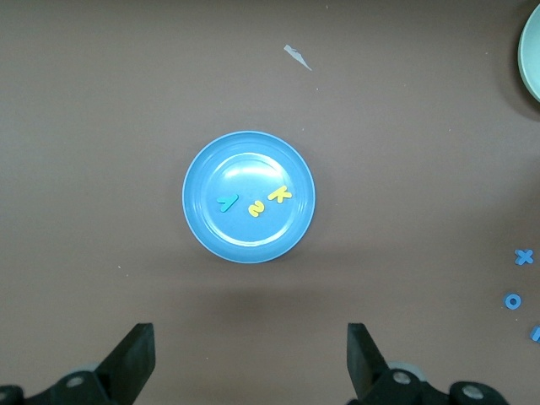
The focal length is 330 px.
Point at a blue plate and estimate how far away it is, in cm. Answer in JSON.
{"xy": [248, 191], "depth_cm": 50.2}
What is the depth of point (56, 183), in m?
0.504
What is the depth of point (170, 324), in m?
0.518
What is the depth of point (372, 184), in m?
0.511
